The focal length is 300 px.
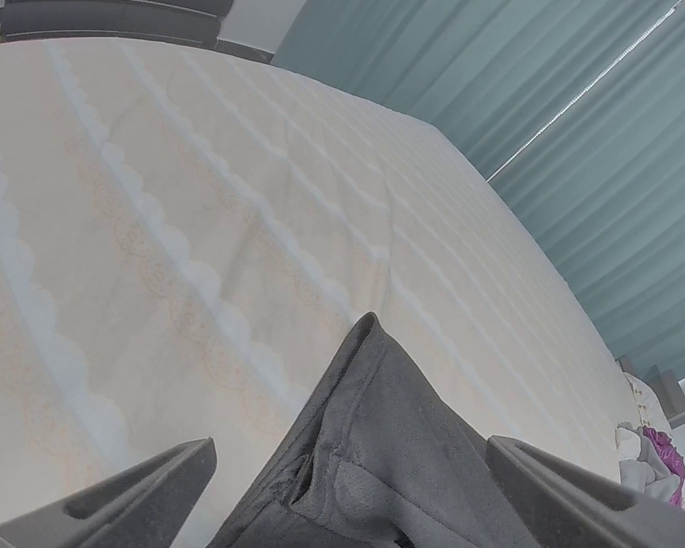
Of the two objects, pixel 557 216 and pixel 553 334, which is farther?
pixel 557 216

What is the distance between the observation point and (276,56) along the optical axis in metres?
1.835

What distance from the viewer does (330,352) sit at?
176 millimetres

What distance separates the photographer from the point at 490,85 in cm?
127.0

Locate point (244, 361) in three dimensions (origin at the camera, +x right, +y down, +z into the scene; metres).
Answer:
(-0.050, 0.043, 0.140)

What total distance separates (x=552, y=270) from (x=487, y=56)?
112.6cm

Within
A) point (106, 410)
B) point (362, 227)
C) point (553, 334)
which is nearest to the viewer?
point (106, 410)

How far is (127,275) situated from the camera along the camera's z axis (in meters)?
0.127

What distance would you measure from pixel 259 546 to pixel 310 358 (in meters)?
0.100

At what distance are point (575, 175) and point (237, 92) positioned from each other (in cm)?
156.3

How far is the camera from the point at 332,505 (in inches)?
4.08

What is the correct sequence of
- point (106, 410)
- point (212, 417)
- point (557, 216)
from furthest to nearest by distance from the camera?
1. point (557, 216)
2. point (212, 417)
3. point (106, 410)

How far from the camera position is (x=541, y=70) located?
1107 millimetres

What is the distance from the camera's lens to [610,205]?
1130 mm

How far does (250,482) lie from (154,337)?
3.06 inches

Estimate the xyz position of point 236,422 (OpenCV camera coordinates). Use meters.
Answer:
(-0.049, 0.066, 0.120)

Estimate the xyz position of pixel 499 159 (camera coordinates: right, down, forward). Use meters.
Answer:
(0.803, -0.605, 1.375)

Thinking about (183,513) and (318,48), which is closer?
(183,513)

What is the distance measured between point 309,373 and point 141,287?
0.099 m

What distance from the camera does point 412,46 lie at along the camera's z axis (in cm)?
139.9

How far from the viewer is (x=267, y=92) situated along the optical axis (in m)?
0.365

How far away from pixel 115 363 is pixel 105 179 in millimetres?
117

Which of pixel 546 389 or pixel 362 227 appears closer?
pixel 362 227
